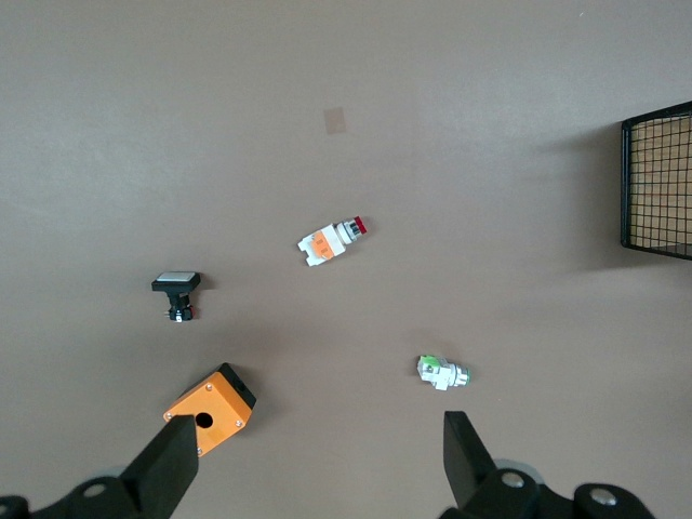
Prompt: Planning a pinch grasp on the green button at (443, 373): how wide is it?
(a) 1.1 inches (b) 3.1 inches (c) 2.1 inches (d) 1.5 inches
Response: d

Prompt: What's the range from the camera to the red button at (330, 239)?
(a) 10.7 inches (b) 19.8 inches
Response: b

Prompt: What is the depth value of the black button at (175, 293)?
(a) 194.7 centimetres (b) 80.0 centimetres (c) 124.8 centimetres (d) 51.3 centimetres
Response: d

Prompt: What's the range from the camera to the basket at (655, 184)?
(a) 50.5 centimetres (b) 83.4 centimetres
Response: a

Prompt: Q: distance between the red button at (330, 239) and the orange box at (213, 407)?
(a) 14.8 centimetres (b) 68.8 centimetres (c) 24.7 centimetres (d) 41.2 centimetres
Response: c

